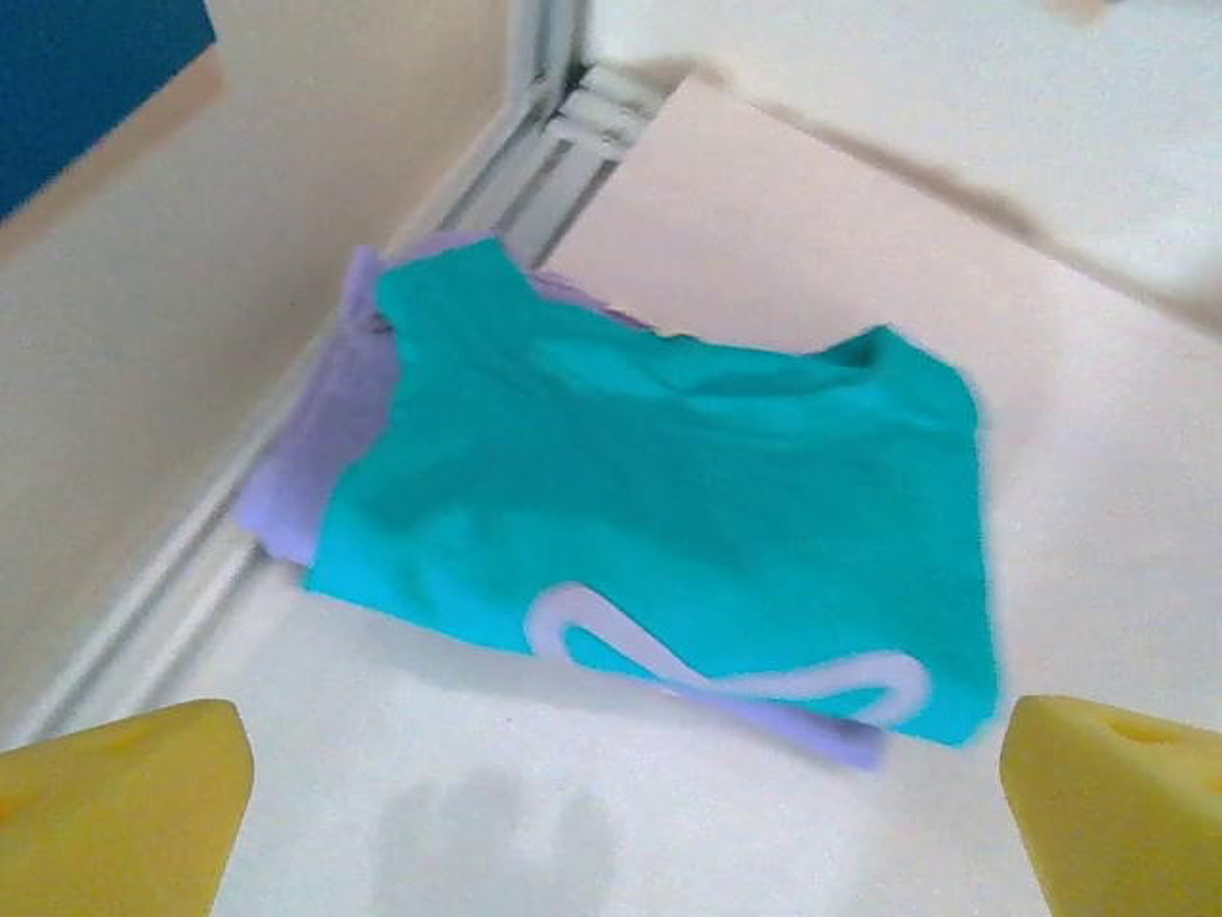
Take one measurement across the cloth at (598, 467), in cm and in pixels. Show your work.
True size ≈ 21.0 cm
Opposite edges: (392, 421), (982, 553)
Apparent size = √((982 - 392)² + (553 - 421)²) = 605 px
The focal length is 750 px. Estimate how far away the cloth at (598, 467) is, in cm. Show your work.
Distance from the camera = focal length × true size / apparent size = 750 × 21.0 / 605 = 26.0 cm
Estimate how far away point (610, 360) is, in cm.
27.3
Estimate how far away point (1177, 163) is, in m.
0.377
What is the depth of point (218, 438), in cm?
33.2
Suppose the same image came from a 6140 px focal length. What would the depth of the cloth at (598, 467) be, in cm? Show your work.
Distance from the camera = focal length × true size / apparent size = 6140 × 21.0 / 605 = 213.1 cm
